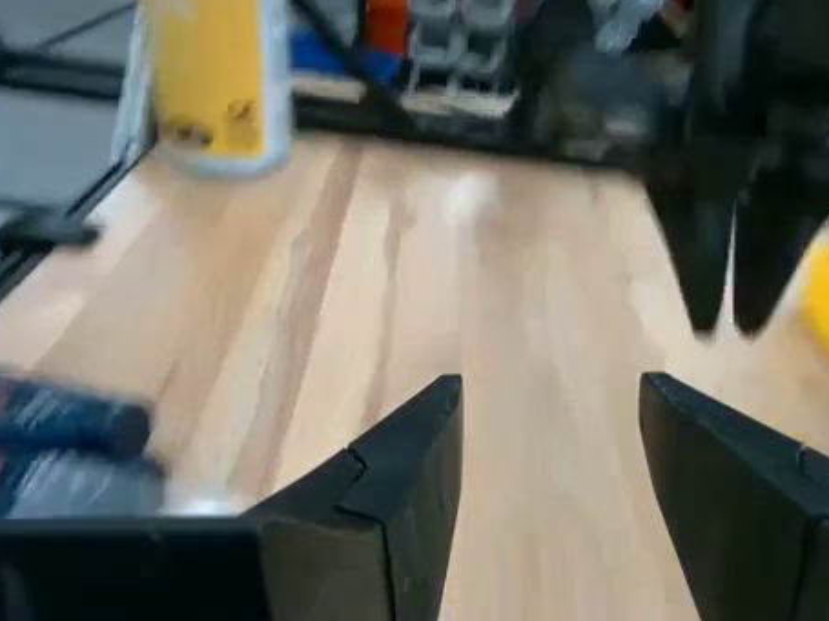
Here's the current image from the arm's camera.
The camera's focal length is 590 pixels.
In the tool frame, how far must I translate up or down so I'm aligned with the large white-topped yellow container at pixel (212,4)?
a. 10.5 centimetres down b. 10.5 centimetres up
b. 10.5 centimetres up
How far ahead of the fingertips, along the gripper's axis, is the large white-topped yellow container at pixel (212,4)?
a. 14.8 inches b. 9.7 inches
a. 14.8 inches
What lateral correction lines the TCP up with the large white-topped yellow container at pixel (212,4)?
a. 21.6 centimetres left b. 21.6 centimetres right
a. 21.6 centimetres left
